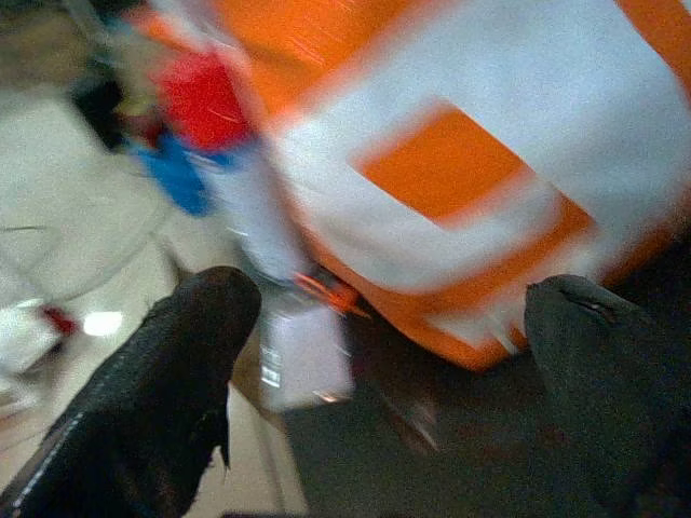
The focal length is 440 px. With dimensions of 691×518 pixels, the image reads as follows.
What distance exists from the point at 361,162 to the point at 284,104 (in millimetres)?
43

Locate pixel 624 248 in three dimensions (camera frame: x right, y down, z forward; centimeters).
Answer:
(16.4, -0.6, 25.9)

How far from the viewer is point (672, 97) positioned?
203 mm

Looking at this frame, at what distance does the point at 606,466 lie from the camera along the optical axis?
0.237 feet

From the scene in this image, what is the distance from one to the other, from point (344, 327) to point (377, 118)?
198mm

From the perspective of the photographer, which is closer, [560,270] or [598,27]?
[598,27]

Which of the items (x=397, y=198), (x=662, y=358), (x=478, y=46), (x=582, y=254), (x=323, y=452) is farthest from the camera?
(x=323, y=452)

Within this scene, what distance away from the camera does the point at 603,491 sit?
7.3 cm

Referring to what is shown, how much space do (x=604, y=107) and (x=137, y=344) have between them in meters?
0.211

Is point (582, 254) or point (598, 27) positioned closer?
point (598, 27)

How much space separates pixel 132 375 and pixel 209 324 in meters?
0.019

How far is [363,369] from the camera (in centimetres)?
33.3

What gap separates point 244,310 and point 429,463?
0.238 metres

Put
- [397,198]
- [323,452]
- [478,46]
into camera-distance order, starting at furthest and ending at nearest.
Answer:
[323,452], [397,198], [478,46]

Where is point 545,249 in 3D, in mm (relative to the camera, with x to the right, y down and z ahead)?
(108, -5, 239)

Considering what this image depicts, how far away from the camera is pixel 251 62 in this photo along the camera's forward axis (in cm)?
19.3

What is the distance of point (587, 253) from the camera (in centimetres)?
25.1

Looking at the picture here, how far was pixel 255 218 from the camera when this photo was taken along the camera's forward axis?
329 mm

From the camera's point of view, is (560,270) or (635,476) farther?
(560,270)

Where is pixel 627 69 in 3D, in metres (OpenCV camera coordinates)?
(0.121, -0.081, 0.188)

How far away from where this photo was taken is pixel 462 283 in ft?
0.791

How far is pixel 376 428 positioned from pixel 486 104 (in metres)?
0.226

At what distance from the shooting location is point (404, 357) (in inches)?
12.96
